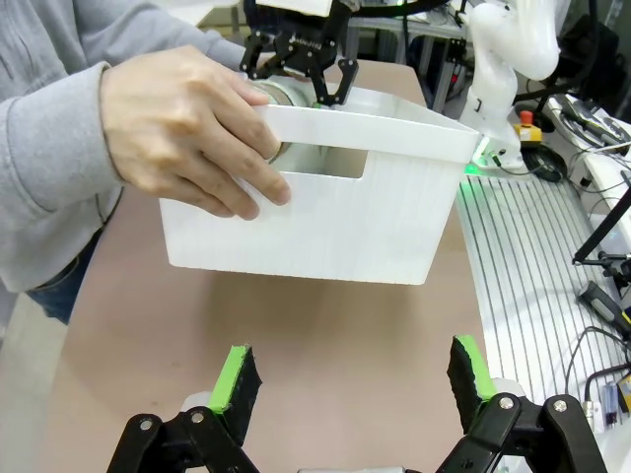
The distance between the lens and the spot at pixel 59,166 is 7 in.
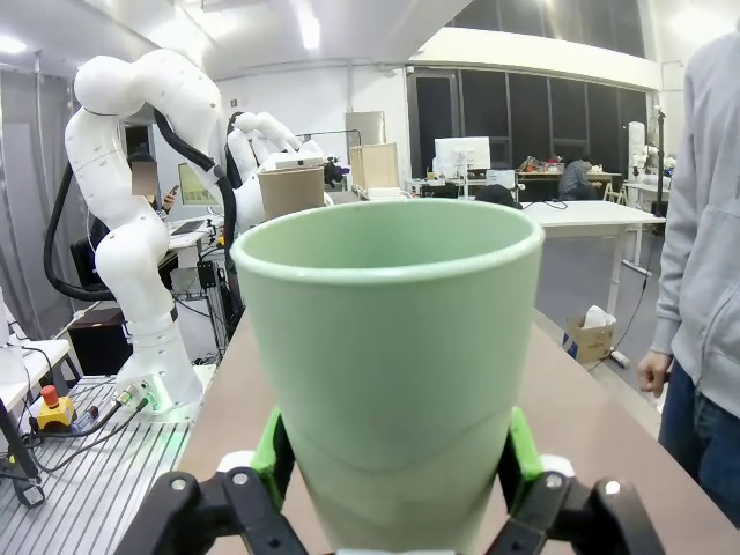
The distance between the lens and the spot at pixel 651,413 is 67 in.
